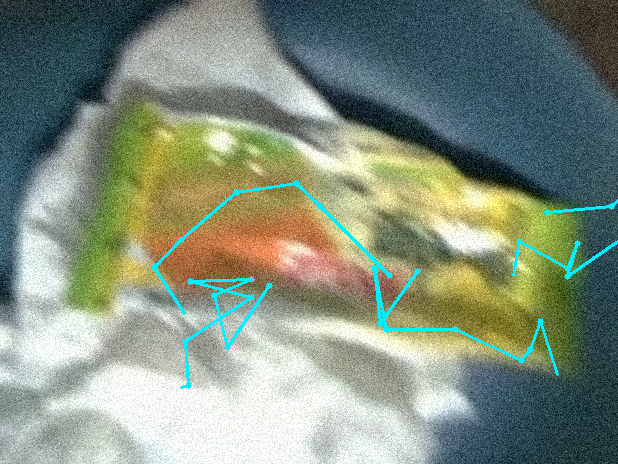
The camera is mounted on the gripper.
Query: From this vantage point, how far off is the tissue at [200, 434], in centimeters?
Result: 20.7
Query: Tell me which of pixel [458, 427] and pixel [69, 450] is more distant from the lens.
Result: pixel [458, 427]
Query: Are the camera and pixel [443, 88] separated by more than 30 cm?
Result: no
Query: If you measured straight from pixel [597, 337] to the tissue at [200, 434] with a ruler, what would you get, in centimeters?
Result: 11.0
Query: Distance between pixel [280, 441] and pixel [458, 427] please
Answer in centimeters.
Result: 5.8
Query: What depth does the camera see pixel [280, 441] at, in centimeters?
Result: 21.0
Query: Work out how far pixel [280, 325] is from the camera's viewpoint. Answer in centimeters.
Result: 20.5
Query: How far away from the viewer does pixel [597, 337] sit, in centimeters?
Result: 21.0
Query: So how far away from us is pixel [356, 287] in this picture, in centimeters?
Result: 21.0
